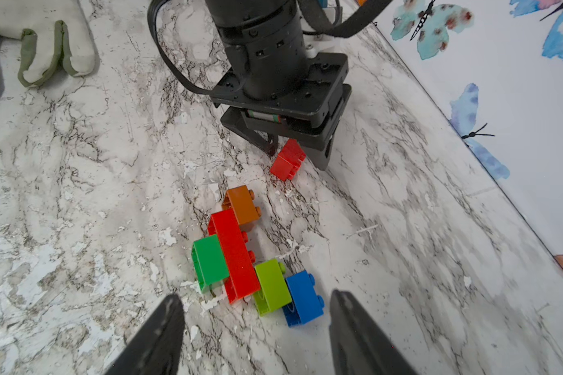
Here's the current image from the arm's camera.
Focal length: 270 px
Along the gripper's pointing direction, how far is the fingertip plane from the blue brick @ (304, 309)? 7.2cm
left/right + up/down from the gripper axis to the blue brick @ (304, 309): Right by 3.9cm, down by 10.0cm
